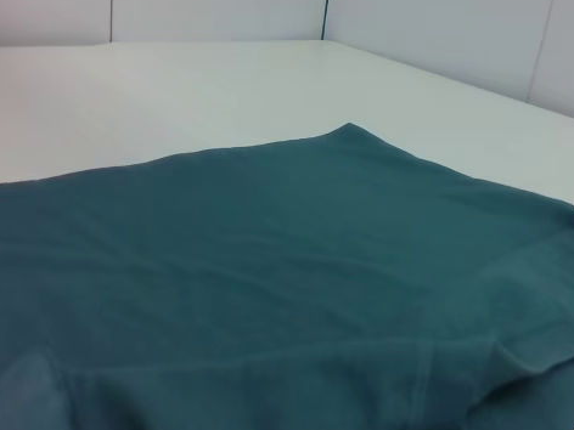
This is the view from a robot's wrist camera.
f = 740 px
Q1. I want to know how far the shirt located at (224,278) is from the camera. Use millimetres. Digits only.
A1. 427

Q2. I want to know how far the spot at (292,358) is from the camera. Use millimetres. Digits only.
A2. 359

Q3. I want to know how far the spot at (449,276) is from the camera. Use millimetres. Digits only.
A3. 462

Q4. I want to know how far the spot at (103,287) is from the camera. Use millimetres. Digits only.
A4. 403

